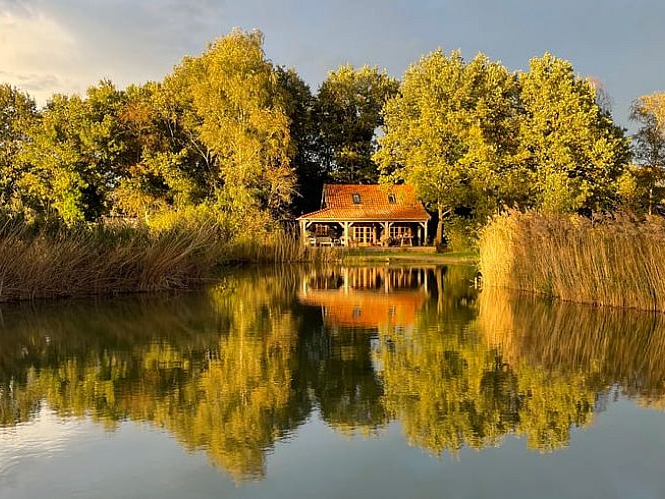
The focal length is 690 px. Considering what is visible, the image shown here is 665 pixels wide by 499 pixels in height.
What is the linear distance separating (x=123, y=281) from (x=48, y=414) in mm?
11854

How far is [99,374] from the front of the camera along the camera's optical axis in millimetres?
8457

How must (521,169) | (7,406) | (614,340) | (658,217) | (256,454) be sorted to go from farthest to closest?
(521,169) → (658,217) → (614,340) → (7,406) → (256,454)

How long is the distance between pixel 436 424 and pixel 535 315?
7923 millimetres

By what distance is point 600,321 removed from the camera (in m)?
12.9

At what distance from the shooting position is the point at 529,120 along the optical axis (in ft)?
124

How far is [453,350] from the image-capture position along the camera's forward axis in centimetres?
982

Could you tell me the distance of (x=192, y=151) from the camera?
141ft

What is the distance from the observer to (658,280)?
13.3m

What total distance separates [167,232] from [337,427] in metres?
14.3

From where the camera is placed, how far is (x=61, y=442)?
6007 millimetres

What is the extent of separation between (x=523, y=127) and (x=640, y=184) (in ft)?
24.4

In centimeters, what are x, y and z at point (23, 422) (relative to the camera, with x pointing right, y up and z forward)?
(-296, -165, 662)

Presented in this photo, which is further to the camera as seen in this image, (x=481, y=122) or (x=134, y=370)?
(x=481, y=122)

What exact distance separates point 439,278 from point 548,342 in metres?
12.7

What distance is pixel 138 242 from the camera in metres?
18.8

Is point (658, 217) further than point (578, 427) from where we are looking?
Yes

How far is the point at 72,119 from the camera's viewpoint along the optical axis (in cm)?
3980

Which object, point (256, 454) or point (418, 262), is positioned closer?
point (256, 454)

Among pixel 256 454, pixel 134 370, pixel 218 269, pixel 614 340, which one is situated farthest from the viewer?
pixel 218 269

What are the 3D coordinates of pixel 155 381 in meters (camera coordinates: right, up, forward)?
(-2.05, -1.53, 8.02)

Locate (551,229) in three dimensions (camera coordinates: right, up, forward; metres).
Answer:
(5.21, 0.46, 16.45)

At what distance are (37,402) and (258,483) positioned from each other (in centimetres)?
338
